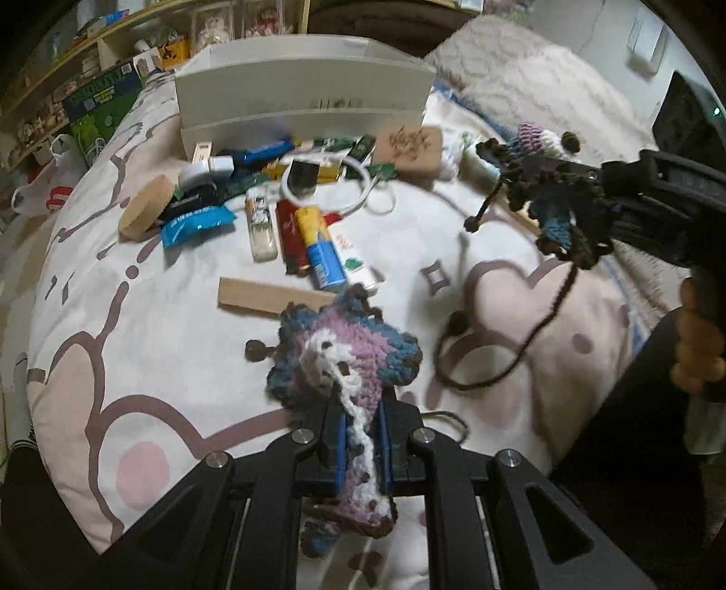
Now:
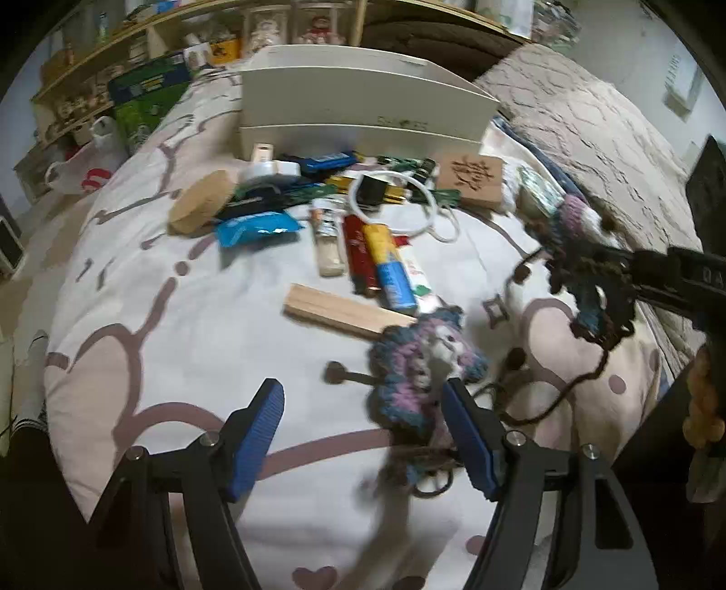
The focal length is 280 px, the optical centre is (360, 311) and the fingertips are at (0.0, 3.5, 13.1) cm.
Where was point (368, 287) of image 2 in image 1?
[300, 267]
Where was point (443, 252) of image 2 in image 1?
[377, 224]
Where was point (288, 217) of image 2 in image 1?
[225, 210]
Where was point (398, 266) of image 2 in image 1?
[327, 245]
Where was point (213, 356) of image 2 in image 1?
[160, 348]
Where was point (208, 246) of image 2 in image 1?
[154, 248]
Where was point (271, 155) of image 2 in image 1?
[210, 153]
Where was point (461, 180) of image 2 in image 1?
[397, 152]
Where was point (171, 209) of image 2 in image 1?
[121, 218]
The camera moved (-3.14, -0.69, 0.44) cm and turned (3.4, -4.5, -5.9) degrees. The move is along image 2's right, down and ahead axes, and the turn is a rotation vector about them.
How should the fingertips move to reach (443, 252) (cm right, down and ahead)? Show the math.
In image 1: (377, 224)
Lens distortion: too large to triangulate
Depth ~ 22.9 cm
Right of the camera ~ 7.1 cm
Down from the camera ~ -5.1 cm
Offset = (right, down, depth) - fingertips = (7.1, -5.1, 22.9) - (0.0, 3.5, 13.1) = (7.1, -8.6, 9.8) cm
Between the fingers? no
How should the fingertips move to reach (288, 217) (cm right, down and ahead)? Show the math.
In image 1: (225, 210)
Lens distortion: too large to triangulate
Depth ~ 21.3 cm
Right of the camera ~ -5.8 cm
Down from the camera ~ -7.6 cm
Offset = (right, down, depth) - fingertips = (-5.8, -7.6, 21.3) - (0.0, 3.5, 13.1) = (-5.8, -11.1, 8.2) cm
Between the fingers? no
